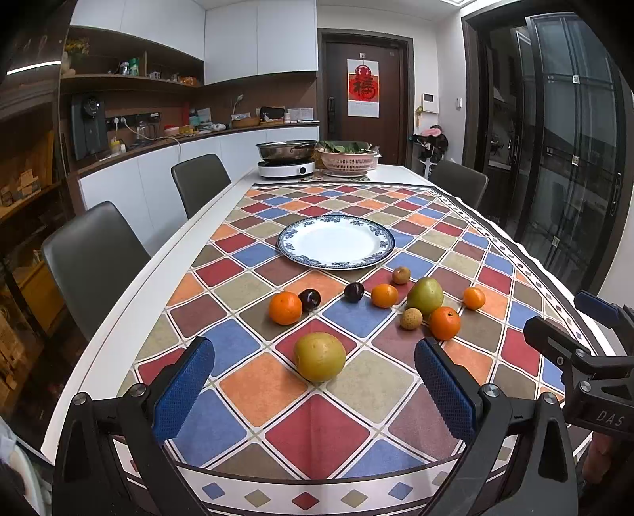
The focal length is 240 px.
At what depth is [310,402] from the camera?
204 mm

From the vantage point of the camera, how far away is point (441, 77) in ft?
5.294

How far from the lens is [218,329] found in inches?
11.05

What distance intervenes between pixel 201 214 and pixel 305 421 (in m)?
0.633

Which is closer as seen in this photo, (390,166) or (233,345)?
(233,345)

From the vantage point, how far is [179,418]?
6.7cm

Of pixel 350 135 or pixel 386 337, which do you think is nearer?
pixel 386 337

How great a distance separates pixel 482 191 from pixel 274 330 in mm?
860

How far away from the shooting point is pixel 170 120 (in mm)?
1568

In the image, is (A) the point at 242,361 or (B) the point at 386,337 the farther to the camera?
(B) the point at 386,337

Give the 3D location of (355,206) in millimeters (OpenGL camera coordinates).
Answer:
(110, 169, -635)

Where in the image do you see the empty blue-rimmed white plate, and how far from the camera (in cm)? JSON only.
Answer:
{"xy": [336, 242], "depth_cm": 45.7}

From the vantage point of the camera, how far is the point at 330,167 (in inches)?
36.20

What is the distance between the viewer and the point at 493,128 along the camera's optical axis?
1.744 metres

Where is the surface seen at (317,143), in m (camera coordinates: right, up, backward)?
(0.011, 0.535, -0.937)

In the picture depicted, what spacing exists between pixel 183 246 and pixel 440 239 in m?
0.557

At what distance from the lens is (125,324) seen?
0.902 ft

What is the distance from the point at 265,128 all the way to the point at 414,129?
4.835 ft
